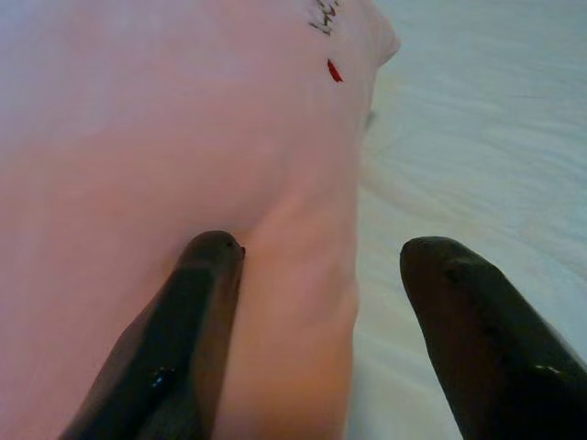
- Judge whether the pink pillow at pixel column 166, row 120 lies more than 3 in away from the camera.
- Yes
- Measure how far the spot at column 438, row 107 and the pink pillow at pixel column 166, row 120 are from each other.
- 13.6 in
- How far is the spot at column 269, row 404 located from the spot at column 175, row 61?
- 4.1 in
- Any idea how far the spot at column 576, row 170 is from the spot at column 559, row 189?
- 1.6 in
